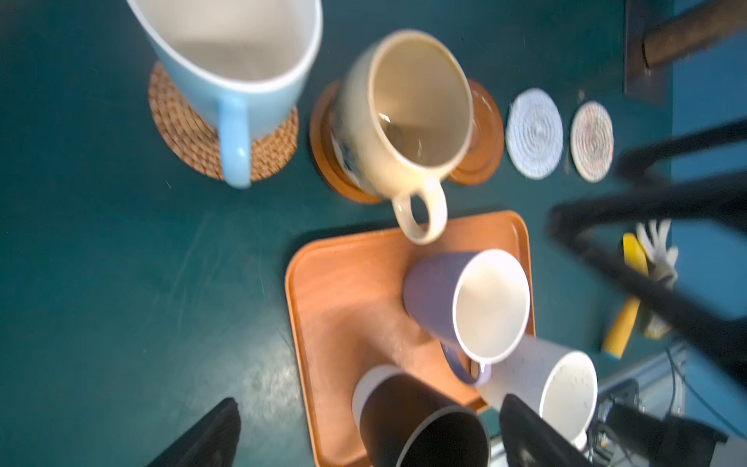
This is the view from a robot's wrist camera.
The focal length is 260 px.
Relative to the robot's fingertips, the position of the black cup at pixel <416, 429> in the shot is lower.
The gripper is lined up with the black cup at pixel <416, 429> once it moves 3 centimetres to the right and 9 centimetres down.
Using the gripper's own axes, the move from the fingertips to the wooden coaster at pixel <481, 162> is 13 centimetres to the right, 3 centimetres up and 25 centimetres forward.
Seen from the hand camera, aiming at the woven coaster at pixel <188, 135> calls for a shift up.
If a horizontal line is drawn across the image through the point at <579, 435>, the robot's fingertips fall above it.
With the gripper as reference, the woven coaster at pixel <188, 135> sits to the left.
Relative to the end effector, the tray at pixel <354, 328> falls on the left.
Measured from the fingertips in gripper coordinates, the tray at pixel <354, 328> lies 2 centimetres to the left, 10 centimetres down and 13 centimetres forward.
